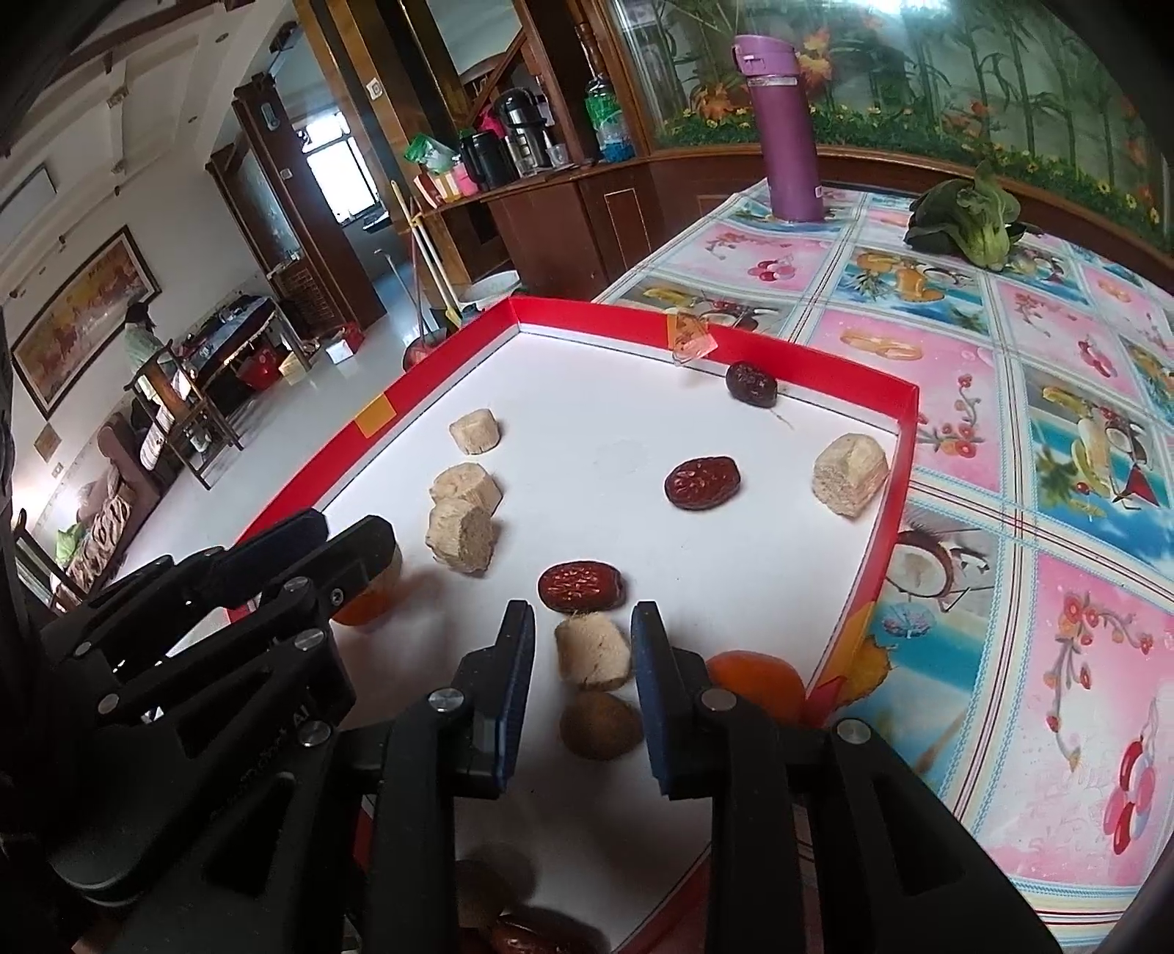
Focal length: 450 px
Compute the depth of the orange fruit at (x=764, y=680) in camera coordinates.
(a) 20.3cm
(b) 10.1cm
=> b
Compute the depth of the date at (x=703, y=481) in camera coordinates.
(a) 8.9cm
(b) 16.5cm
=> b
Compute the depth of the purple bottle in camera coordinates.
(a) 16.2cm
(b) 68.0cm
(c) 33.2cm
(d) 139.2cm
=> c
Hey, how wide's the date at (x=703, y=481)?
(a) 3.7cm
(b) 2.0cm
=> b
